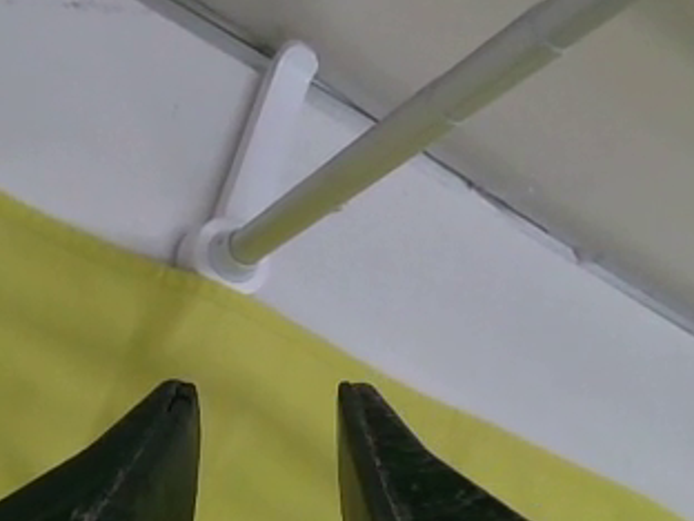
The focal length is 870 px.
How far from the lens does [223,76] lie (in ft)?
2.109

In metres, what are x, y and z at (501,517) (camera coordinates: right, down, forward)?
(0.015, 0.026, 0.086)

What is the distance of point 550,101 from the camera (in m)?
0.655

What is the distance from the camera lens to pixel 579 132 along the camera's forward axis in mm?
673

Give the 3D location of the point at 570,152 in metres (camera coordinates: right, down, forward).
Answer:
(0.174, -0.084, 0.695)

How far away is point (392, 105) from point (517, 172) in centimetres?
11.8

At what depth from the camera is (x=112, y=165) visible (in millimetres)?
572

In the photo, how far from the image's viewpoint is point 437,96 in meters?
0.382

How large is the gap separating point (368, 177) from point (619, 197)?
358mm

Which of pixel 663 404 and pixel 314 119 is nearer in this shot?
pixel 314 119

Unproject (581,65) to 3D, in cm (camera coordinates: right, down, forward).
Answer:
(16.2, -13.4, 61.8)

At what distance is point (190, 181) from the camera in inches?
23.55

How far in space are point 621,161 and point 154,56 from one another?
36.2 cm

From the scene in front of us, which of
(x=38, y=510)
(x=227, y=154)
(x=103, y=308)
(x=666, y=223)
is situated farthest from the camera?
(x=666, y=223)

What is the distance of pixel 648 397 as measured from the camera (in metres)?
0.763

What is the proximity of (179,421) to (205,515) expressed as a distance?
0.417 metres

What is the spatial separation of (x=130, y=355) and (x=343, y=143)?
0.251 meters

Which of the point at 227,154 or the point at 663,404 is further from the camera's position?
the point at 663,404

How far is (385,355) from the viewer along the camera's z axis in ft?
2.094

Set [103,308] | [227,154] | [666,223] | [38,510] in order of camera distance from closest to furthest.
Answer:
[38,510], [103,308], [227,154], [666,223]

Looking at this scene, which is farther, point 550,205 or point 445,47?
point 550,205

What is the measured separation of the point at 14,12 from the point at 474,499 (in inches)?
22.43

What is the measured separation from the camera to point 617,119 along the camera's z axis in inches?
25.70
